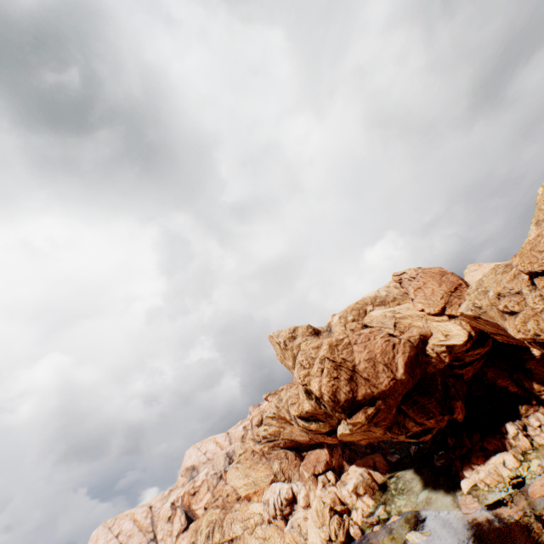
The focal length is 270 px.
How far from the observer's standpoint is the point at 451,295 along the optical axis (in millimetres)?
55156

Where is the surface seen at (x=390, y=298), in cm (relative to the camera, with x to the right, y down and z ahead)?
(2853, 644, 6544)

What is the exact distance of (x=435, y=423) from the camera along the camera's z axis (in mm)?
51594

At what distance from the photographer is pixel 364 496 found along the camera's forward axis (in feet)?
210

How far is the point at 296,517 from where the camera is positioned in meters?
66.5

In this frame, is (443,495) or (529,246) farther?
(443,495)

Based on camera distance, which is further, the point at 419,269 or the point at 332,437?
the point at 332,437

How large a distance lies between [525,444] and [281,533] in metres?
61.6

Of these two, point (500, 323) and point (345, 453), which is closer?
point (500, 323)

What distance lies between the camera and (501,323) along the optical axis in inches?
1490

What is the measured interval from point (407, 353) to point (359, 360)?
8322mm

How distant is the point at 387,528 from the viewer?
5369cm

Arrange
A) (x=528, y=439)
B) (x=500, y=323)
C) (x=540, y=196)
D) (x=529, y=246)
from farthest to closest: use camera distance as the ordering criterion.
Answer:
(x=528, y=439)
(x=540, y=196)
(x=500, y=323)
(x=529, y=246)

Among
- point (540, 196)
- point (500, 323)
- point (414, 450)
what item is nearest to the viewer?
point (500, 323)

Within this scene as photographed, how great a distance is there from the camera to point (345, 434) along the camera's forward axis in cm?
6688

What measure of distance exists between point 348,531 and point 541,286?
60804 millimetres

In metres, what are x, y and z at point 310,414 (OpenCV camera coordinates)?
(9.75, 35.89, 68.56)

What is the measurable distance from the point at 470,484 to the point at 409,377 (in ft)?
75.0

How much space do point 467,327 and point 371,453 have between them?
50940mm

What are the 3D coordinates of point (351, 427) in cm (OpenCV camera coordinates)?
(1493, 2930, 5109)

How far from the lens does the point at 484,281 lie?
1644 inches

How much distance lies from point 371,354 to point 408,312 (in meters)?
14.9

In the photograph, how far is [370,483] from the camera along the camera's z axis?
66.1 meters
